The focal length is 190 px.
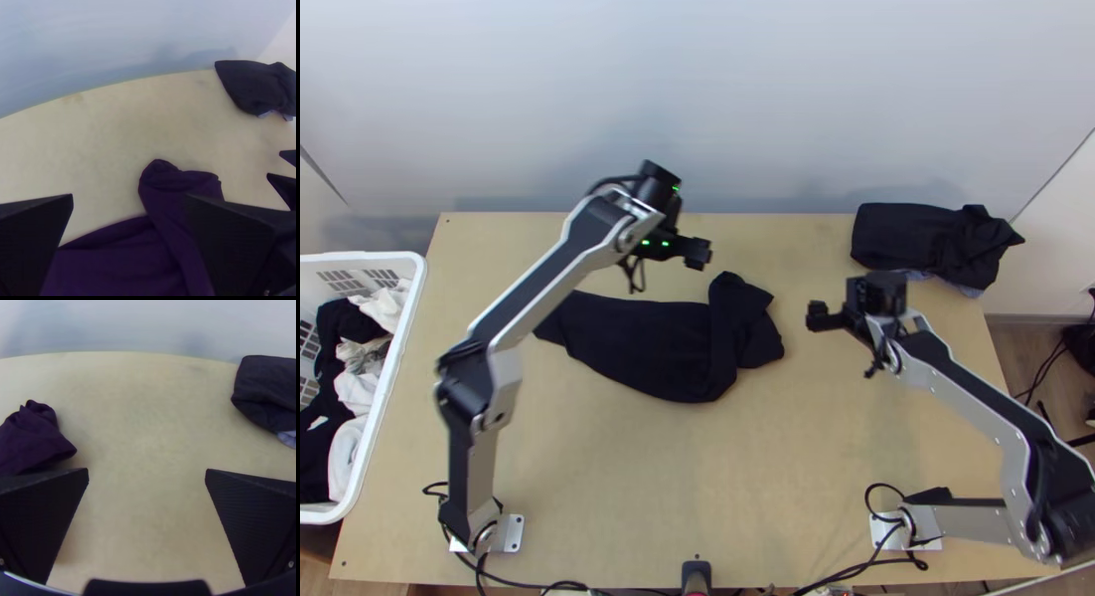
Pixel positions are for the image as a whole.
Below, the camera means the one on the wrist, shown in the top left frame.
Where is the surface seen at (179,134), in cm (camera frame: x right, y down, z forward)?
(6.2, -2.7, 36.3)

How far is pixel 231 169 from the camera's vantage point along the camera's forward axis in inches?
14.30

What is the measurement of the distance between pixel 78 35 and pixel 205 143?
0.36m

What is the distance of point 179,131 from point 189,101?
90mm

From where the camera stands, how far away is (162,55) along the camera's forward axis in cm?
53.2

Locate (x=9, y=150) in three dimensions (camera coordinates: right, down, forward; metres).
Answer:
(-0.236, 0.003, 0.262)

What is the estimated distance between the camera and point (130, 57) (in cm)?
48.4

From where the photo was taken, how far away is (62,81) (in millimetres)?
439

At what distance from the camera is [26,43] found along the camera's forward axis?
0.29 meters

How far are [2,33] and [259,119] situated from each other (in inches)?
25.24

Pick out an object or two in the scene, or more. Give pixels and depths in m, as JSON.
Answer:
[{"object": "dark purple-looking shirt", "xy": [118, 263], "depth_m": 0.233}]

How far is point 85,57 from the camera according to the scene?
409 mm

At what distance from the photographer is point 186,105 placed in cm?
39.9

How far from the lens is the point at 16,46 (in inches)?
10.87

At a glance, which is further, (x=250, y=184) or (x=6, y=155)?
(x=250, y=184)

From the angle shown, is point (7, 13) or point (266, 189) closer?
point (7, 13)

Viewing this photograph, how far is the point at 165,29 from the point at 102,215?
0.47 metres

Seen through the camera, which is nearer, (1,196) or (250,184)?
(1,196)
